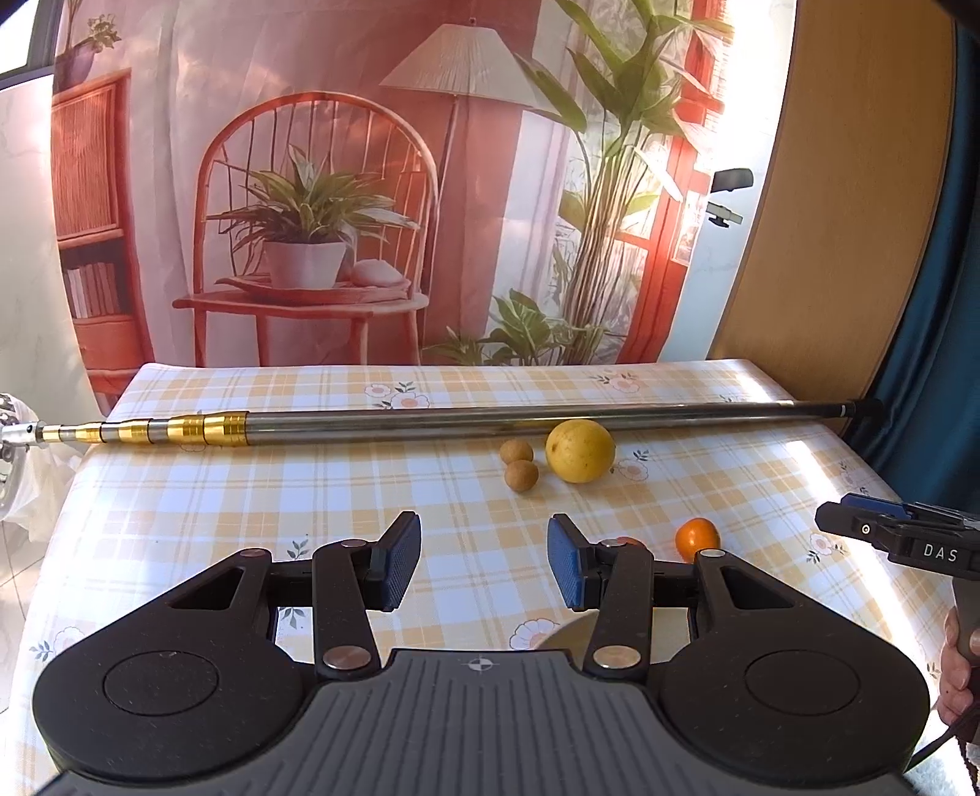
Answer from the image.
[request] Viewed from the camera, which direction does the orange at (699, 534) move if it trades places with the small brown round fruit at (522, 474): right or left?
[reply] Left.
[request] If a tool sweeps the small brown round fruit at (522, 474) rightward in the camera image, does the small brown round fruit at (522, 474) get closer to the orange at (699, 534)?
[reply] Yes.
